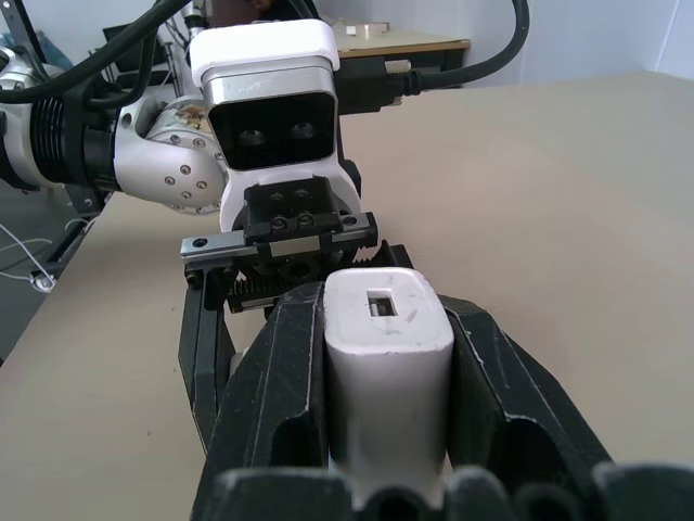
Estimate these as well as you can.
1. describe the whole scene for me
A robot arm with a white and black camera head and a dark gripper is seen over a beige tabletop, with another set of black jaws in the foreground holding a white plastic block. Thick black cables run across the top, and there's a white wall and some clutter in the background.
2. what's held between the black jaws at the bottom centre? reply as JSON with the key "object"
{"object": "white USB charger"}
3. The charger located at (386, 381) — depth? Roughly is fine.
Looks like 69 mm.
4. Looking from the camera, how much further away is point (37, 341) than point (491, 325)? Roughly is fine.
My estimate is 159 mm.
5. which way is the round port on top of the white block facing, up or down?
The port on the white block is rectangular, not round, and it faces up.
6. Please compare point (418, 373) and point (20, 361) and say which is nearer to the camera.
Point (418, 373), it seems.
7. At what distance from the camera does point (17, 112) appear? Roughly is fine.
Roughly 223 mm.
